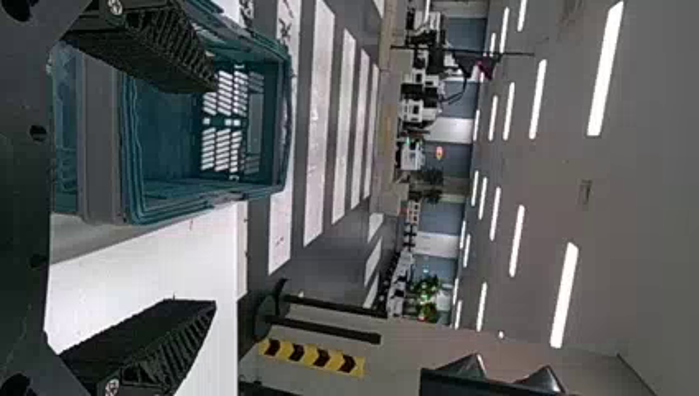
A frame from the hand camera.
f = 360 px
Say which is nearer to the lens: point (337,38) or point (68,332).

Looking at point (337,38) and point (68,332), the camera sits closer to point (68,332).

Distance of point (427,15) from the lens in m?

The camera is separated from point (427,15) by 8.09 m.

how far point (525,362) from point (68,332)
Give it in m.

Point (525,362) and point (68,332) sit about 2.95 m from each other.

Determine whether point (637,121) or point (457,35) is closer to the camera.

Of point (457,35) and point (637,121), the one nearer the lens is point (637,121).

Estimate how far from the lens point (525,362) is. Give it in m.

Point (525,362) lies at roughly 2.62 m from the camera.

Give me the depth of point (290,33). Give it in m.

The distance from the camera to point (290,33) is 2.62 m.

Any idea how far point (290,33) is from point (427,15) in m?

In the real scene, point (290,33) and point (427,15) are separated by 6.58 m, point to point.

